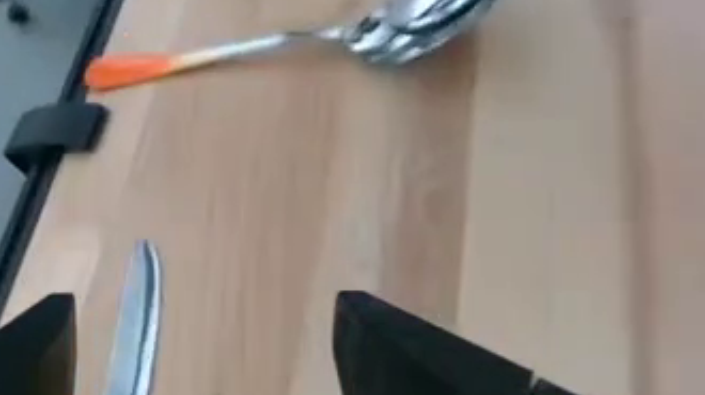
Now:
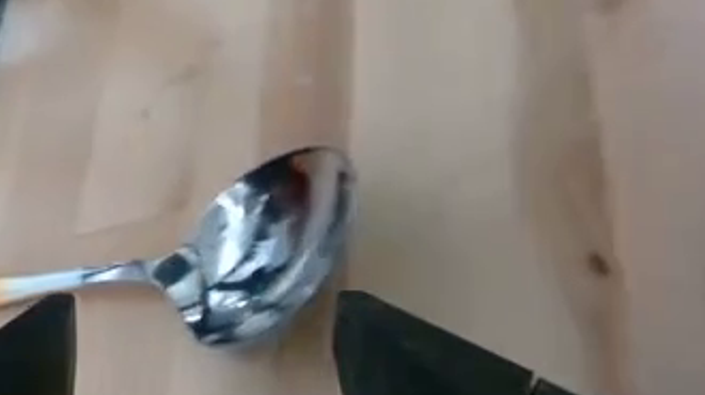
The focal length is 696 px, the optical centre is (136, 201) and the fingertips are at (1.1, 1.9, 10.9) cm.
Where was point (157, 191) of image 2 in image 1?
out of view
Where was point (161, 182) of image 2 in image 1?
out of view
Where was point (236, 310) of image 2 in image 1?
[404, 46]
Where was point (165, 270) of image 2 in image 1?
[352, 29]
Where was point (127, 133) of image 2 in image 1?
out of view
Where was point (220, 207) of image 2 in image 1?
out of view
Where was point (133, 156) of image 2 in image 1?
out of view
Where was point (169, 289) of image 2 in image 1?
[354, 40]
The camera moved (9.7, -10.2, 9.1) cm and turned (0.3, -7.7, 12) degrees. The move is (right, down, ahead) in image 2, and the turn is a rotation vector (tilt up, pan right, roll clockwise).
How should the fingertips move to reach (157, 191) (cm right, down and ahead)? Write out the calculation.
Match in image 1: out of view, so can't triangulate
Estimated depth ≈ 19.4 cm
Right of the camera = (x − centre x) × depth ÷ focal length = (157 − 136) × 19.4 ÷ 696 = 0.6 cm
Down from the camera = (y − centre y) × depth ÷ focal length = (191 − 201) × 19.4 ÷ 696 = -0.3 cm
From the fingertips = (right, down, depth) − fingertips = (0.6, -0.3, 19.4) − (1.1, 1.9, 10.9) = (-0.5, -2.2, 8.5) cm
If I closed now, would that point be between the fingertips? no
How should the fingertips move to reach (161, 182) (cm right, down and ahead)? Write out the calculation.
Match in image 1: out of view, so can't triangulate
Estimated depth ≈ 19.4 cm
Right of the camera = (x − centre x) × depth ÷ focal length = (161 − 136) × 19.4 ÷ 696 = 0.7 cm
Down from the camera = (y − centre y) × depth ÷ focal length = (182 − 201) × 19.4 ÷ 696 = -0.5 cm
From the fingertips = (right, down, depth) − fingertips = (0.7, -0.5, 19.4) − (1.1, 1.9, 10.9) = (-0.4, -2.4, 8.5) cm
If I closed now, would that point be between the fingertips? no
